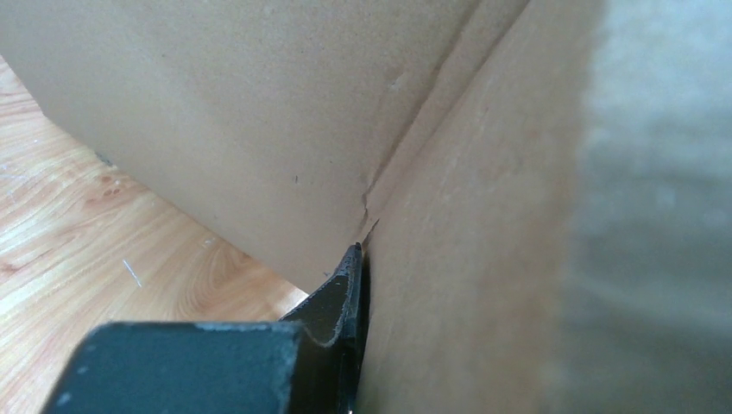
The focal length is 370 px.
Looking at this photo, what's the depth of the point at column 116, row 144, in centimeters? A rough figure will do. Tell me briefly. Estimated at 24 cm.
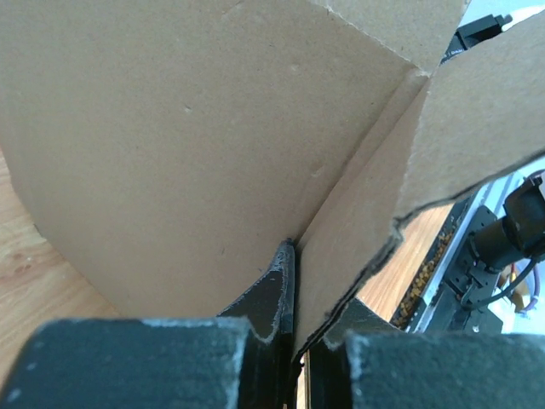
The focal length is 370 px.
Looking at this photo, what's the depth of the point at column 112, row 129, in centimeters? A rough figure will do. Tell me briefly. Estimated at 16 cm.
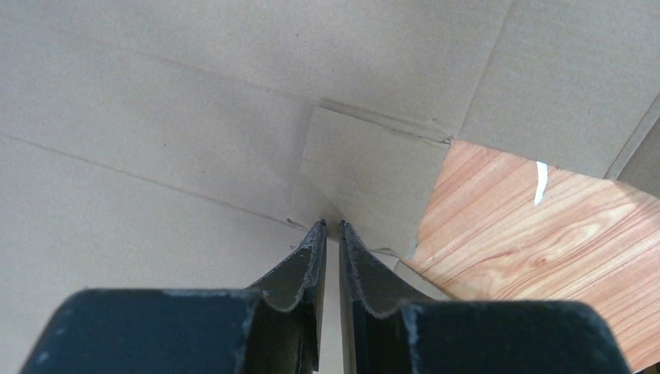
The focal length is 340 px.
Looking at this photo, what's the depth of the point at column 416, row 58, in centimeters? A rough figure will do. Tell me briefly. Estimated at 13 cm.
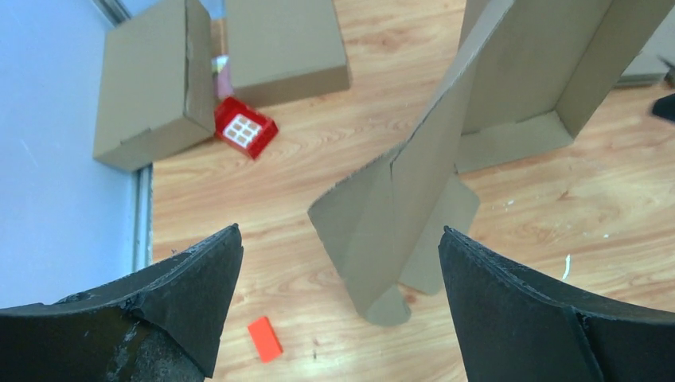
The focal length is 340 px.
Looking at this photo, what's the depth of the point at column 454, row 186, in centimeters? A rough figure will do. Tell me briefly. Estimated at 50 cm.
